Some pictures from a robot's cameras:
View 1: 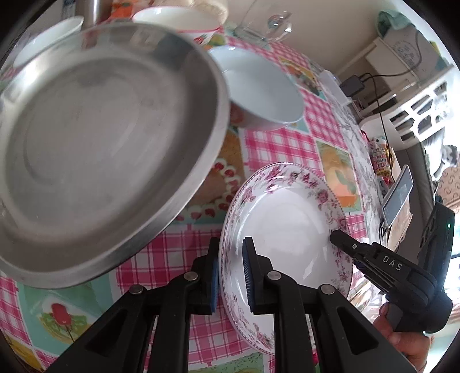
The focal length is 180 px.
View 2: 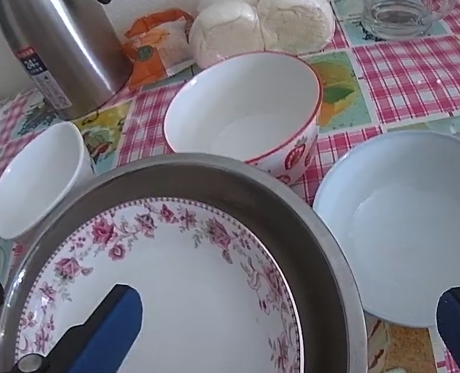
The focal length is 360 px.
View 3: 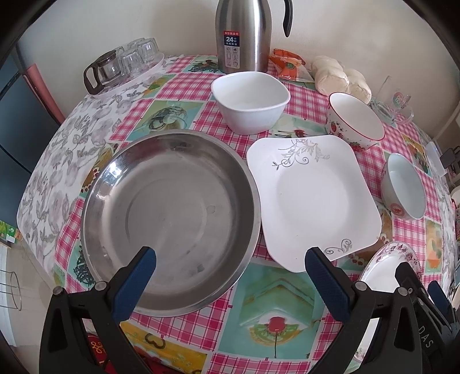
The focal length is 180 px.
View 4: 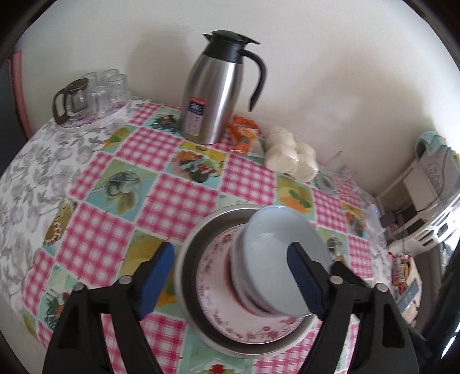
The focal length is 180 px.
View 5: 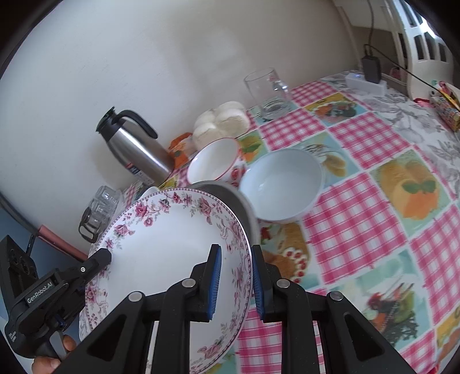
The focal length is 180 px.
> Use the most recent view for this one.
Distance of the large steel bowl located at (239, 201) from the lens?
About 22.4cm
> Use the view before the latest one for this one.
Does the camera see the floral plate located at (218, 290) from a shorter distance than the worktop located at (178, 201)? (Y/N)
Y
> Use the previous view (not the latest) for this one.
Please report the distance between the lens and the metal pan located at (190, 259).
About 21.1cm
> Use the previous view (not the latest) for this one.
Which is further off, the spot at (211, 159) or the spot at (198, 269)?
The spot at (211, 159)
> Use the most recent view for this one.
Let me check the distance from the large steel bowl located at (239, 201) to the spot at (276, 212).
About 5.3cm
